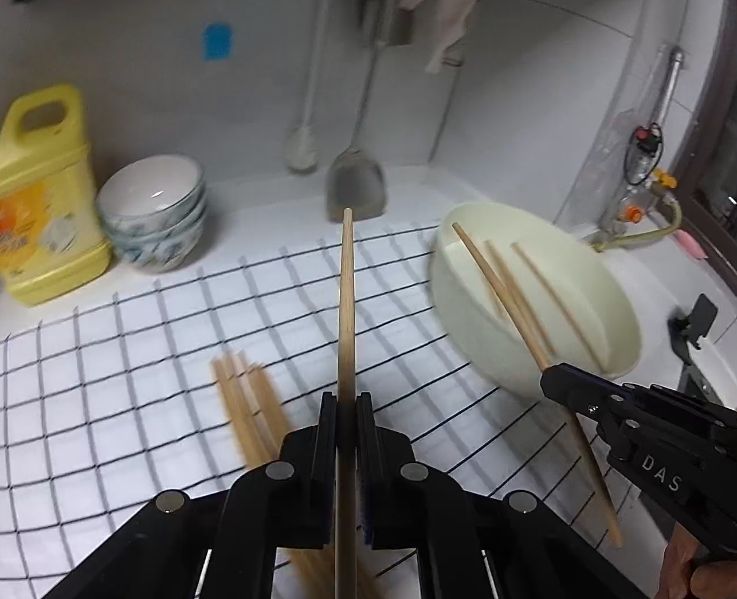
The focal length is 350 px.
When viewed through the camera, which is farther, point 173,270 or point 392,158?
point 392,158

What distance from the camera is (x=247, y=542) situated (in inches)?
1.89

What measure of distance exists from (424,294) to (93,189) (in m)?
0.380

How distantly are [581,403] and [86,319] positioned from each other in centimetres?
39.3

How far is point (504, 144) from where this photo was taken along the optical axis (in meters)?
0.498

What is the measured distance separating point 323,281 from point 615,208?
2.046 feet

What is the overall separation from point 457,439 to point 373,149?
44.4cm

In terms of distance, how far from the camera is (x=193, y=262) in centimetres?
36.1

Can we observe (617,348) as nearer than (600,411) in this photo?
No

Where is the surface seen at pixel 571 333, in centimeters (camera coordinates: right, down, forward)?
(25.3, 4.0, 38.3)

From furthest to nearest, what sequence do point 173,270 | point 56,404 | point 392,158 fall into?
point 392,158 → point 173,270 → point 56,404

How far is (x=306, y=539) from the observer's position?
0.199ft

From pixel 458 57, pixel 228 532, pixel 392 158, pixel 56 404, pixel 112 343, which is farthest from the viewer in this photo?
pixel 392 158

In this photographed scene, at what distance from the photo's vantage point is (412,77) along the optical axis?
46.7cm

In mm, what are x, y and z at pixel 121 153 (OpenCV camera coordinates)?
(-275, -170, 300)

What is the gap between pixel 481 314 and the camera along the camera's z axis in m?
0.291

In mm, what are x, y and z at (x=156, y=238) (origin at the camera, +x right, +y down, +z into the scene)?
(-199, -60, 286)

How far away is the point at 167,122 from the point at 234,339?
10.30 inches

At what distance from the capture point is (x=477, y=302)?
29.4 centimetres

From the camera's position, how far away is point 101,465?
0.611 feet

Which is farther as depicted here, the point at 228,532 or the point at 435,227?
the point at 435,227

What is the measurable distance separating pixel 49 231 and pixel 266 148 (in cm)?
29.0

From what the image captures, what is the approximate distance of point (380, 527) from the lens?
63 mm
